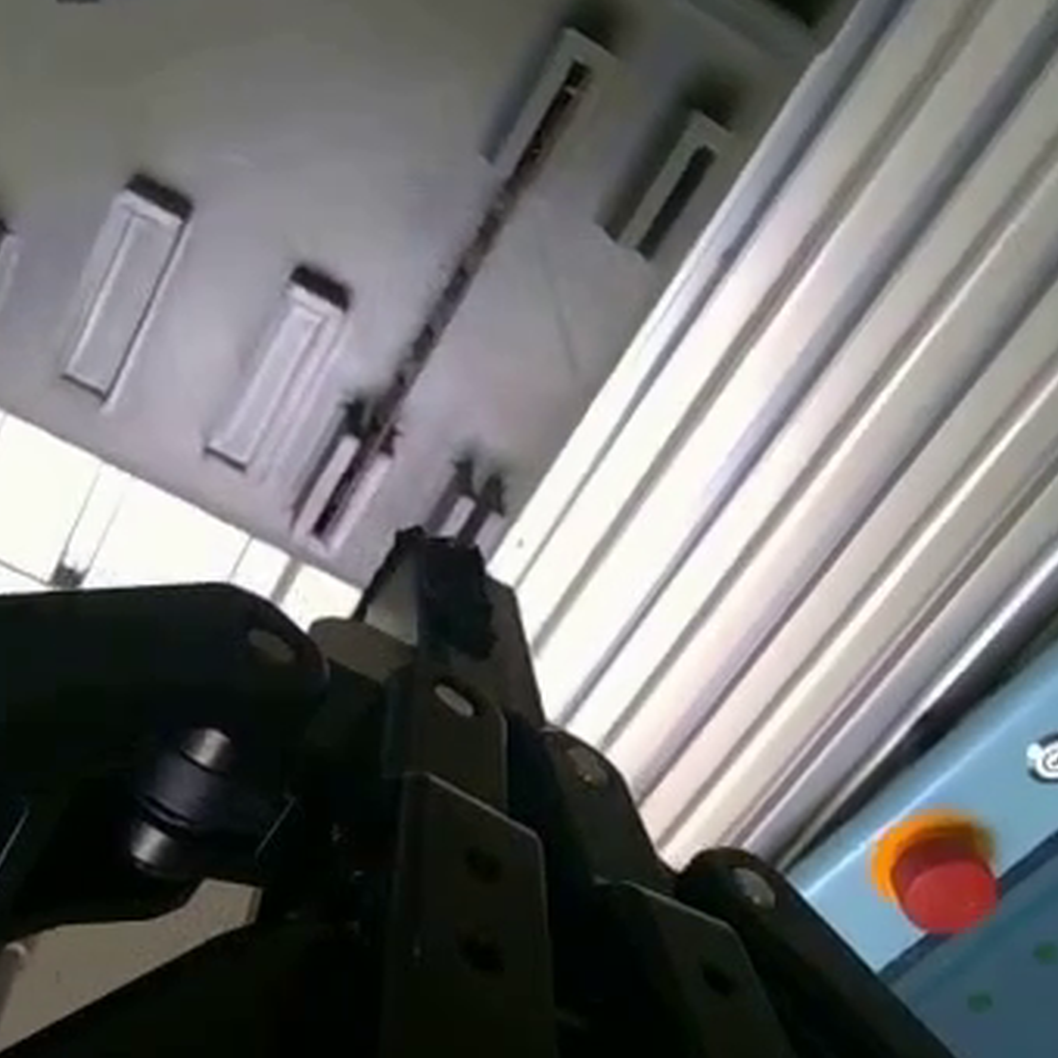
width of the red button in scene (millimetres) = 27
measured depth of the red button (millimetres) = 370
